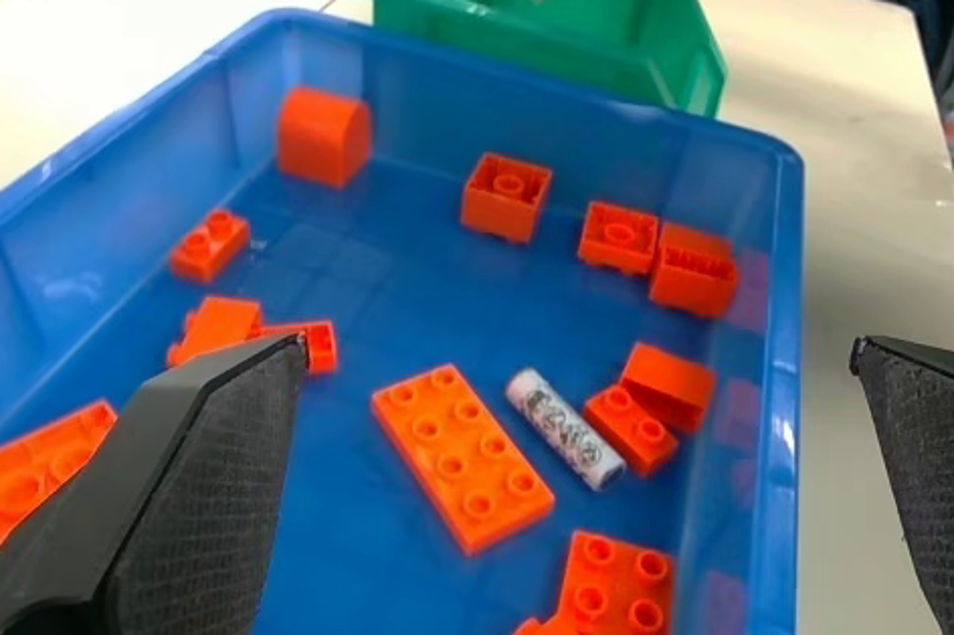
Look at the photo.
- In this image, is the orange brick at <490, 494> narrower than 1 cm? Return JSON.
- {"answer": false}
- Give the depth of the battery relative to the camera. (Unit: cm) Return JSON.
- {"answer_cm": 25.2}
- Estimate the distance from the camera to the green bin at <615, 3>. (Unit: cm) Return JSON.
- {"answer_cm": 40.9}
